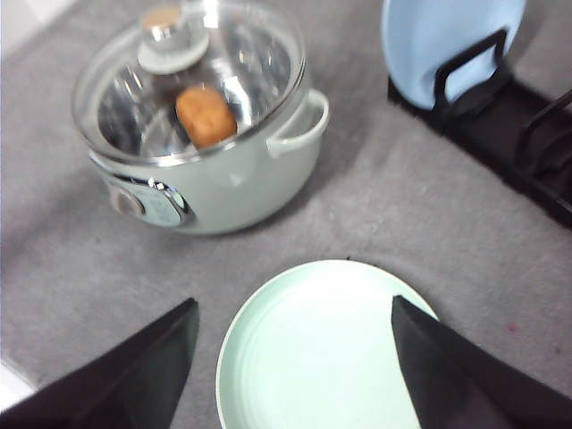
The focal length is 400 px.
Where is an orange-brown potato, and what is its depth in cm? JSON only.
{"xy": [207, 120], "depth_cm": 43.0}
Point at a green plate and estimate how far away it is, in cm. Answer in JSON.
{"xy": [308, 357], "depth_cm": 36.3}
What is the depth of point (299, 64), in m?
0.387
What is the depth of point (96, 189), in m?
0.536
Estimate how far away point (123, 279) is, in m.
0.451
